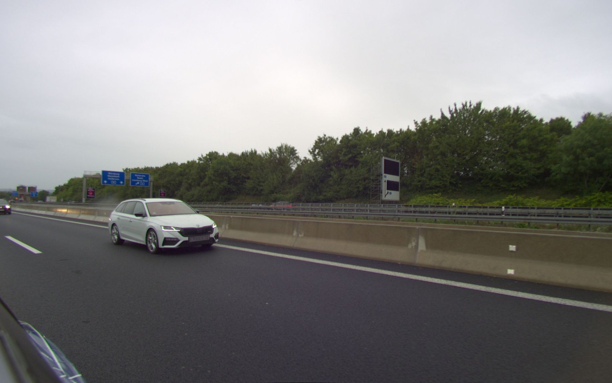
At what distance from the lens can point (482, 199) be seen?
39488 millimetres

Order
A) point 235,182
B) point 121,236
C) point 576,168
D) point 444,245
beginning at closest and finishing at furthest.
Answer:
point 444,245 < point 121,236 < point 576,168 < point 235,182

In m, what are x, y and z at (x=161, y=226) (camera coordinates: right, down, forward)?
(-4.07, 1.01, 9.28)

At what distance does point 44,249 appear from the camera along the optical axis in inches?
369

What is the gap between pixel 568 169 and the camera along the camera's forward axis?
32.1m

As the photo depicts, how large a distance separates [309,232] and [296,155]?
2382 inches

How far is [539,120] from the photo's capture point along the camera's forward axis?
39770 mm

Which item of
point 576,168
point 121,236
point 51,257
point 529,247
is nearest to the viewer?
point 529,247

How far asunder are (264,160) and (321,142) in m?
15.4

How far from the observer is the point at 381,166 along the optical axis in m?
43.0

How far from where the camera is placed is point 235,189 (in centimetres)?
7235

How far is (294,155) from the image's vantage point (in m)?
67.8

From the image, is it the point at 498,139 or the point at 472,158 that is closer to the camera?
the point at 498,139

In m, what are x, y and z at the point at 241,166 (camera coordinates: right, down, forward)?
(-14.15, -5.51, 75.01)

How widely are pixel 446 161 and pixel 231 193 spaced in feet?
152

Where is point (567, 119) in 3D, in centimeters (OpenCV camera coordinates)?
(3704, -959, 4421)

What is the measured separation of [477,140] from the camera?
41.2m

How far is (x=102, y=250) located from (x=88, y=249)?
2.13 ft

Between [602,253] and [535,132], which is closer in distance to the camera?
[602,253]

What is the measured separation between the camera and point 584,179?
33164 mm

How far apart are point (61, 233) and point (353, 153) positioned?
45.5m

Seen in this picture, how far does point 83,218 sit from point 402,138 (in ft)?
141

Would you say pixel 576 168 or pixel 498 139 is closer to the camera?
pixel 576 168
